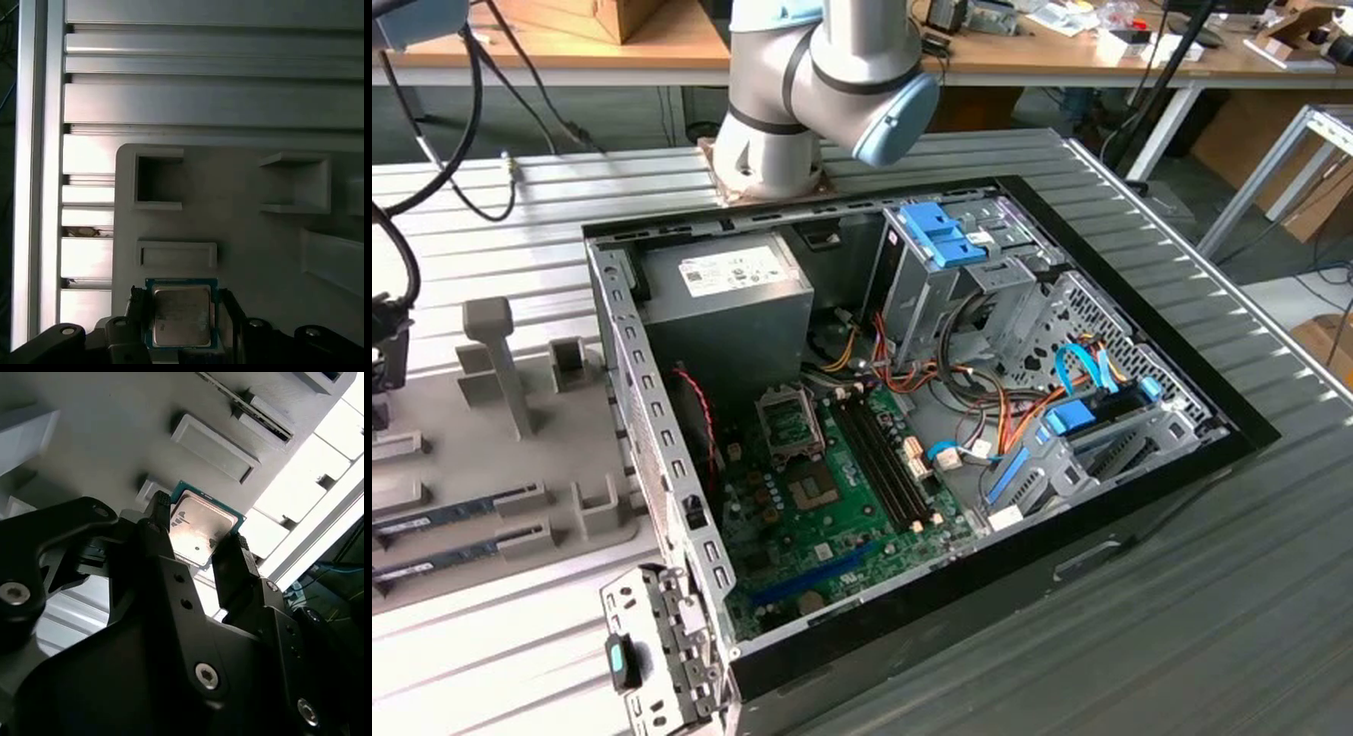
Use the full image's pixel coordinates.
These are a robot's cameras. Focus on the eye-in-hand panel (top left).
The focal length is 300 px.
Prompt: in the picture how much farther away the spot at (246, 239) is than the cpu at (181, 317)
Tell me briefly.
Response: 3.1 in more distance.

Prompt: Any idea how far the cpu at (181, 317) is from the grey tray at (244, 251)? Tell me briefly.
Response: 3.7 in or so.

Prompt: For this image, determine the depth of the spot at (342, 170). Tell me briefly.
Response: 9.3 in, roughly.

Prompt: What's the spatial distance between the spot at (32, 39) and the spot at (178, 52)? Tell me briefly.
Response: 4.5 in or so.

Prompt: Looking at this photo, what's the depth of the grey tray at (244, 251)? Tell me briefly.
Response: Depth: 9.0 in.

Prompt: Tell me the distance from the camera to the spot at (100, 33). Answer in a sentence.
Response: That's 9.2 in.

